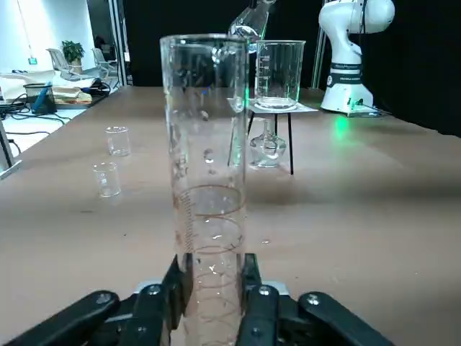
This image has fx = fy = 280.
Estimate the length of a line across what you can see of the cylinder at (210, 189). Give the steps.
Physical size ≈ 3.0 cm
Endpoints: (172, 192), (244, 187)
Size in the image = √((244 − 172)² + (192 − 187)²) = 72 px
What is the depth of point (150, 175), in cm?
55.3
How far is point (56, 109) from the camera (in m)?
1.075
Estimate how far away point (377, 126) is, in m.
0.936
